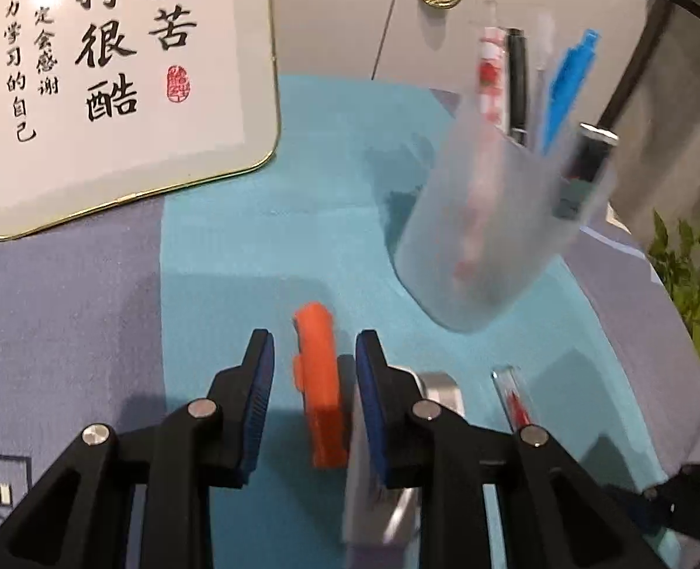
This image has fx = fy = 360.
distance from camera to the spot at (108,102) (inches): 5.1
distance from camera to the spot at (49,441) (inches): 3.6
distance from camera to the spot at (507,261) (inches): 5.1
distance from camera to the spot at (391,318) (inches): 6.6
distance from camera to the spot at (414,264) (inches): 6.6
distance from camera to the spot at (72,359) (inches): 4.4
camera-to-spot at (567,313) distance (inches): 7.7
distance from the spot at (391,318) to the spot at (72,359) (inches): 5.7
